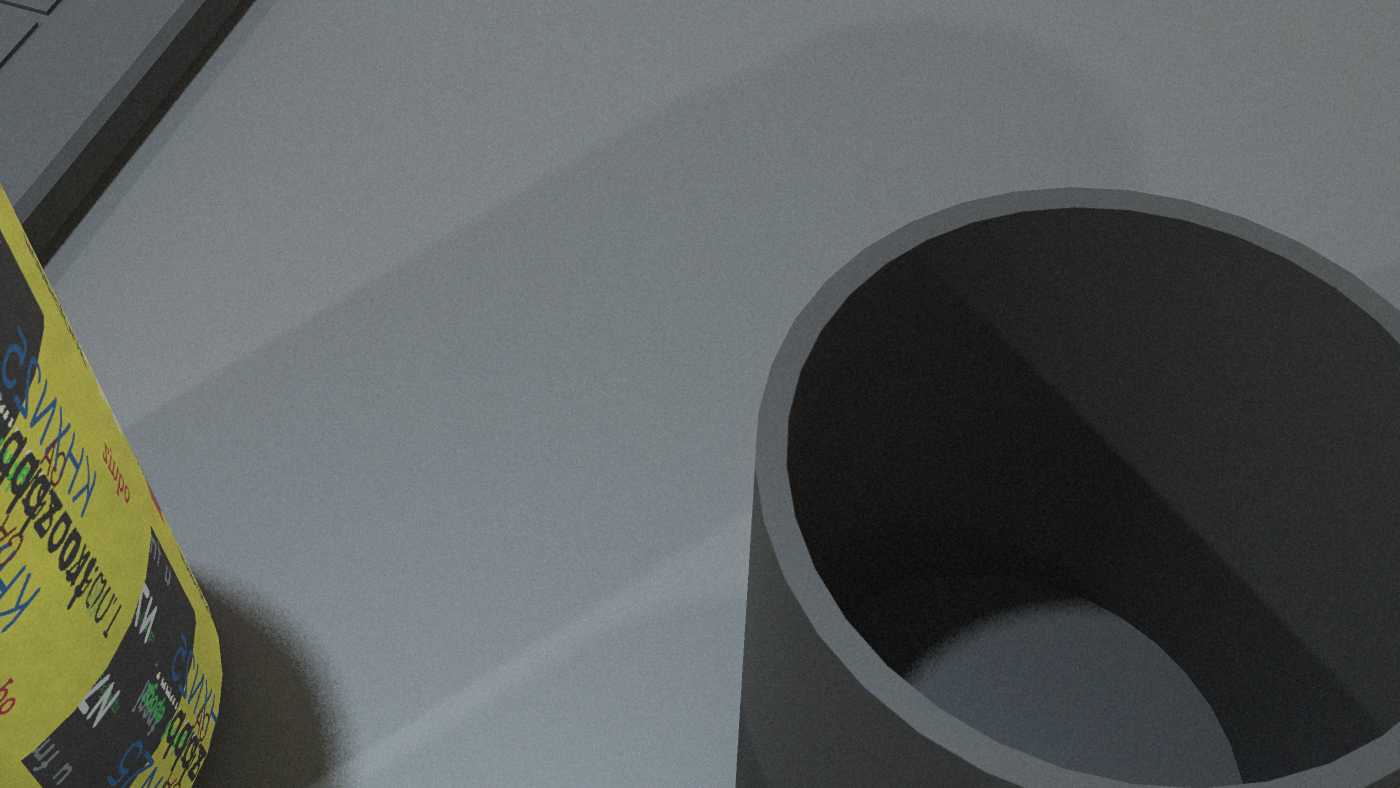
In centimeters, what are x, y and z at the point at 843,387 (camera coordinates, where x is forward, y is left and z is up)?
(18.2, -1.6, 0.1)

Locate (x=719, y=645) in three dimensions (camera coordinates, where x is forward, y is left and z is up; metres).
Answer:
(0.237, -0.003, -0.037)

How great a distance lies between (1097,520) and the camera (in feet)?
0.727

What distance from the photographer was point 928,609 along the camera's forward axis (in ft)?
0.775

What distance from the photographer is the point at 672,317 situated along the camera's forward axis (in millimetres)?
274

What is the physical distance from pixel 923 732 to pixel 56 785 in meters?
0.107

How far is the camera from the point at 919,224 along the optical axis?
6.84 inches

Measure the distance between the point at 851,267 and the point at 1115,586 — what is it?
0.085 metres

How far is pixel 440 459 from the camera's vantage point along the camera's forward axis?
0.840ft

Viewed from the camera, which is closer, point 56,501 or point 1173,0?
point 56,501

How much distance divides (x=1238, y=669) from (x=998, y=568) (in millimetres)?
37

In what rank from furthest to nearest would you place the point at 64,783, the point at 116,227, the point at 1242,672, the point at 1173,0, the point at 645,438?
the point at 1173,0 > the point at 116,227 > the point at 645,438 > the point at 1242,672 > the point at 64,783

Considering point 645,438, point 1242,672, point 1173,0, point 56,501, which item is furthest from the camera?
point 1173,0

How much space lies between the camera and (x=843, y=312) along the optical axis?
6.65 inches

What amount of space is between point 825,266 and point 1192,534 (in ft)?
0.298

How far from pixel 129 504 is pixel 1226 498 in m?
0.134

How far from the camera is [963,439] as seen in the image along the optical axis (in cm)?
21.0

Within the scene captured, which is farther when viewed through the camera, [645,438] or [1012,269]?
[645,438]

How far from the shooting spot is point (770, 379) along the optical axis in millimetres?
161

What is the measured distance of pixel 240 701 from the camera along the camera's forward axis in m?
0.231

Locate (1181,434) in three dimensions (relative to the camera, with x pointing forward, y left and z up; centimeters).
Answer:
(20.0, -6.0, -0.5)

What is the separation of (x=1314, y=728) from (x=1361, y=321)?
0.055 meters
